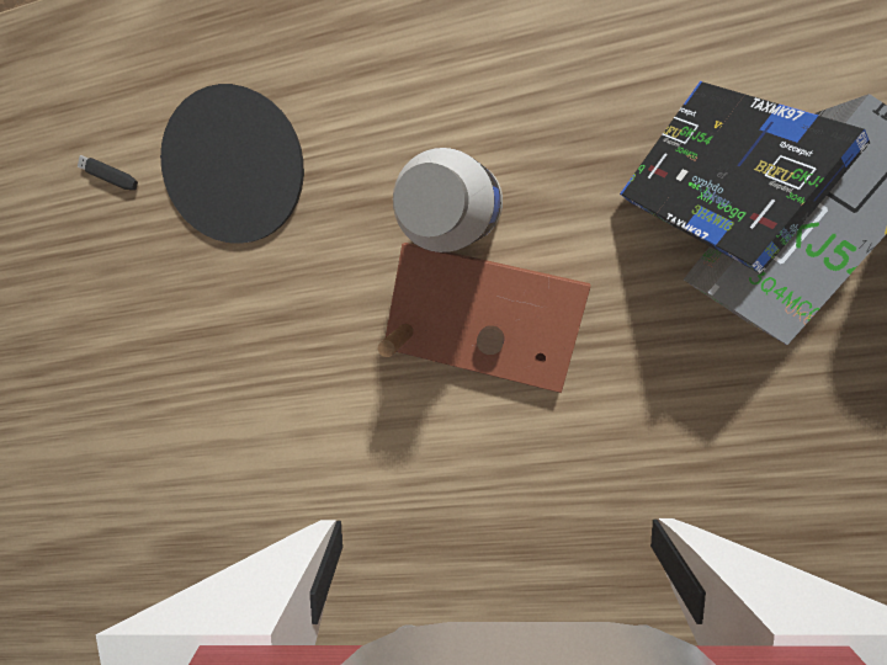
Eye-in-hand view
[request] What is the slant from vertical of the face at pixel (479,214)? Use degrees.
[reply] ~29°
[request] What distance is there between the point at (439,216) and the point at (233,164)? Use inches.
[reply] ~6.9 inches
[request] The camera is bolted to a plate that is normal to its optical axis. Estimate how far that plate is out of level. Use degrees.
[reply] ~16°
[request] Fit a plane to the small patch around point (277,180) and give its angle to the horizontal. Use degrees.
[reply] ~0°
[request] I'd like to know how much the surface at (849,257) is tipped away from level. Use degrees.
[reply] ~0°
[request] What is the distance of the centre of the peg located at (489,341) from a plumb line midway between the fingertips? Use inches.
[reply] ~0.8 inches
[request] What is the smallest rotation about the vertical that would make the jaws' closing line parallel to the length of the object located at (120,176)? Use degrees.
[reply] ~23°
